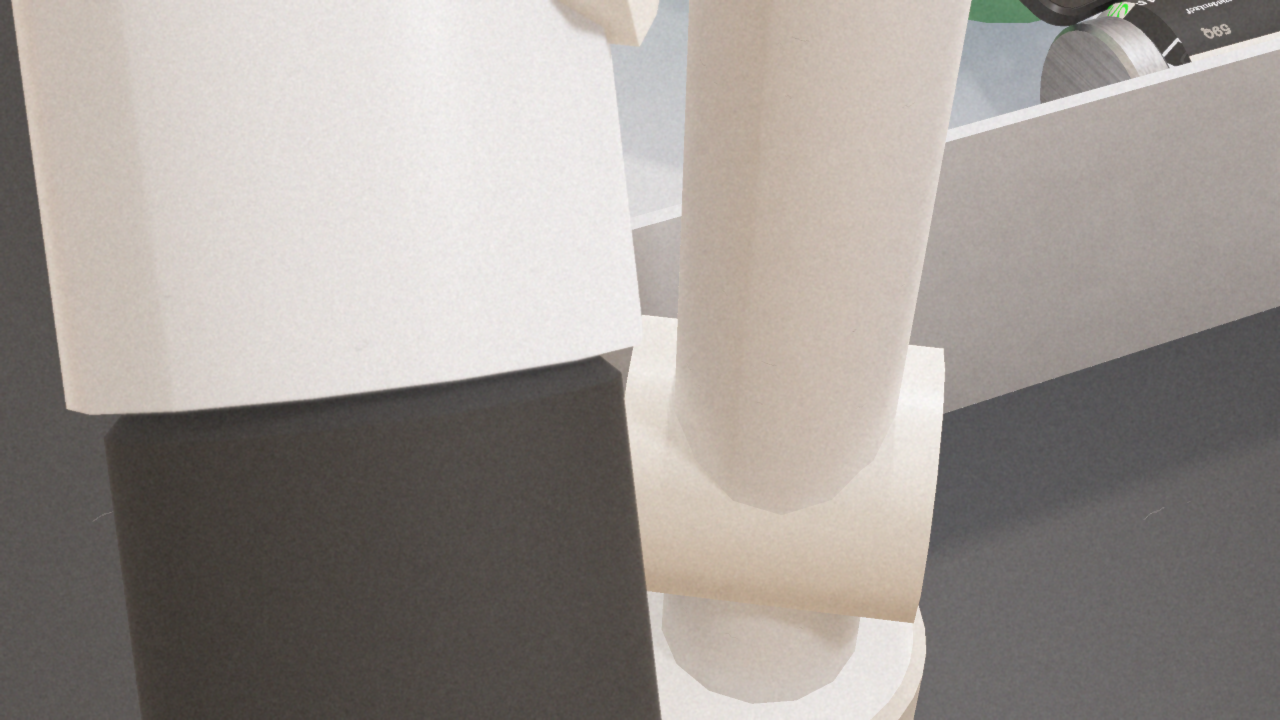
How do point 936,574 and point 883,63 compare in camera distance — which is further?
point 936,574

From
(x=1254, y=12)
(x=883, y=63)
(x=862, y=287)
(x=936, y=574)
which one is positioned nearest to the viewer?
(x=883, y=63)

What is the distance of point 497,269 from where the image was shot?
7.30 inches

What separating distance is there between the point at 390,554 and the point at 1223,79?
515 mm

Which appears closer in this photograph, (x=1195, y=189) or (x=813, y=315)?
(x=813, y=315)

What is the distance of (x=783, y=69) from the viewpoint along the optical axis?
0.405 meters

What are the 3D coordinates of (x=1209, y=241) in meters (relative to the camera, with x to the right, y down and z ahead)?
(0.183, -0.038, 0.706)

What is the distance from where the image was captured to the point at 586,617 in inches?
7.65

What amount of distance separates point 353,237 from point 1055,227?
1.674 feet

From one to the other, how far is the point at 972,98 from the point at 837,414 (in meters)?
0.349

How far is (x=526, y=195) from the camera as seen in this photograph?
0.187 m

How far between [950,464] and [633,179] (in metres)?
0.164

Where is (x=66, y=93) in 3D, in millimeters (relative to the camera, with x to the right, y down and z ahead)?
(-49, -23, 188)

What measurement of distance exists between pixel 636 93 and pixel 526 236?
63.3 centimetres

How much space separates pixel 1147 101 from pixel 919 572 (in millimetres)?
189

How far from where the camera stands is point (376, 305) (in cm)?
18.1

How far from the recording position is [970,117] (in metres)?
0.810

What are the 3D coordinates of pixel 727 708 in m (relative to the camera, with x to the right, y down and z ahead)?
(0.023, 0.093, 0.587)

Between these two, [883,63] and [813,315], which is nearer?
[883,63]

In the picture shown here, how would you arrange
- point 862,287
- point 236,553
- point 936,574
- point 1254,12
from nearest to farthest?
point 236,553 < point 862,287 < point 936,574 < point 1254,12

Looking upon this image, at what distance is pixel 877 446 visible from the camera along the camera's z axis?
522mm

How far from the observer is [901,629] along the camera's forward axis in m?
0.607

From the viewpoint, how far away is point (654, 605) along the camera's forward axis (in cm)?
61.0
